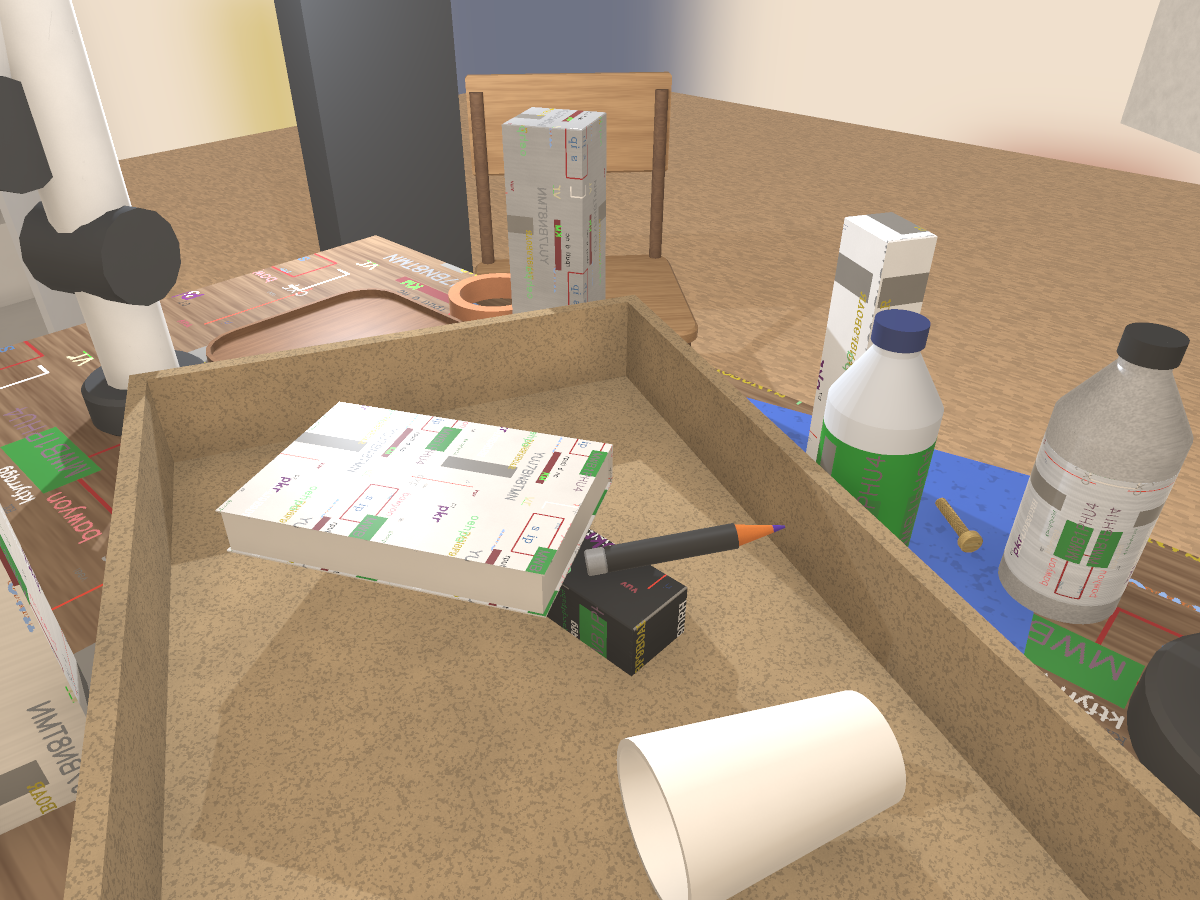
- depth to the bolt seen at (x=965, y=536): 22.2 inches
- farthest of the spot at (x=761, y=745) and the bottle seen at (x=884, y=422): the bottle seen at (x=884, y=422)
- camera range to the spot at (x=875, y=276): 21.0 inches
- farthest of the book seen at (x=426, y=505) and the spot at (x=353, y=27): the spot at (x=353, y=27)
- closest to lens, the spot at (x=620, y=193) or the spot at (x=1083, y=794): the spot at (x=1083, y=794)
